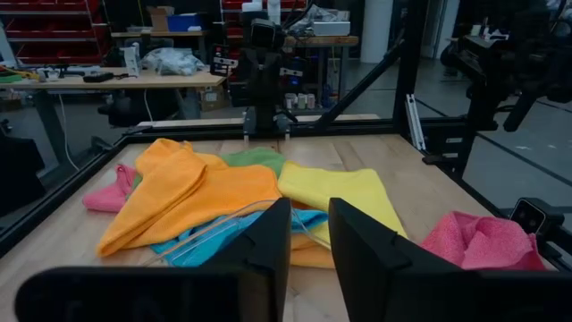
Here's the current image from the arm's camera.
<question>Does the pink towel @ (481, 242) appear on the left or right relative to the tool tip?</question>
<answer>The pink towel @ (481, 242)? right.</answer>
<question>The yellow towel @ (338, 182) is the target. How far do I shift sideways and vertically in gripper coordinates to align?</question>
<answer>The in-plane displacement from the gripper axis to the yellow towel @ (338, 182) amounts to 8.1 cm to the right and 16.0 cm down.</answer>
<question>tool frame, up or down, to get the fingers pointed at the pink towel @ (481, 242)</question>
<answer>For pointing at the pink towel @ (481, 242), the required vertical shift in the gripper's own frame is down.</answer>
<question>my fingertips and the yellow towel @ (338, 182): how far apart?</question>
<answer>approx 43.5 cm</answer>
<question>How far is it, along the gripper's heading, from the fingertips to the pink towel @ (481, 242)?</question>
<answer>20.5 cm from the fingertips.</answer>
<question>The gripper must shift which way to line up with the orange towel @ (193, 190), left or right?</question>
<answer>Left, as far as I can tell.</answer>
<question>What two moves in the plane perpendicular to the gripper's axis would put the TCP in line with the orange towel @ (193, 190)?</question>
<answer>You'd move 16.2 cm to the left and 14.2 cm down.</answer>
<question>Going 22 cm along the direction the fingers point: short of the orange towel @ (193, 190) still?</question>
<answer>Yes</answer>
